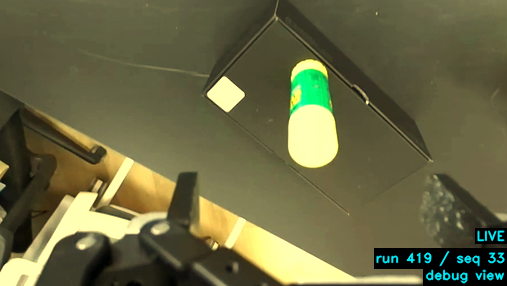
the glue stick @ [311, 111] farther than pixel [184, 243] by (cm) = 17
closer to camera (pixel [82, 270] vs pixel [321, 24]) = pixel [82, 270]
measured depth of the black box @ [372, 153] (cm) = 39
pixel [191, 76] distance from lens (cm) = 45
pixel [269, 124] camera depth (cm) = 39
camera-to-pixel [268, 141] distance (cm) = 40
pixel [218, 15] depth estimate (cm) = 41
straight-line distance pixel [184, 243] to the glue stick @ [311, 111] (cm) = 18
